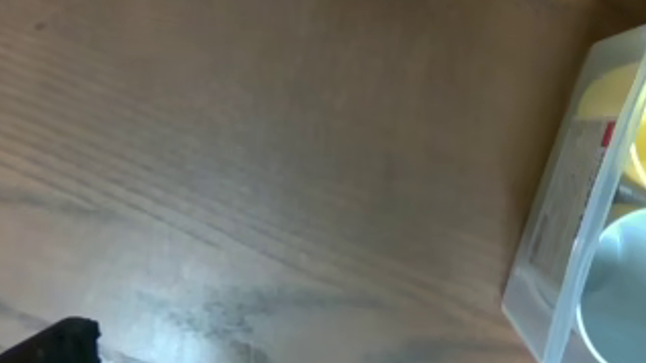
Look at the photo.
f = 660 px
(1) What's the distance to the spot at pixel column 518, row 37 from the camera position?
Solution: 35.1 cm
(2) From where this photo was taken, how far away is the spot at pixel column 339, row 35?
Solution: 34.6 cm
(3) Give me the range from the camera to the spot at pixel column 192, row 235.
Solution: 35.7 cm
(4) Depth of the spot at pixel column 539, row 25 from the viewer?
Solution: 35.0 cm
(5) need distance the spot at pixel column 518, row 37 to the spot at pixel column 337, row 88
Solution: 10.4 cm
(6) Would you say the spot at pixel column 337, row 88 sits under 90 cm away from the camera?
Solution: yes
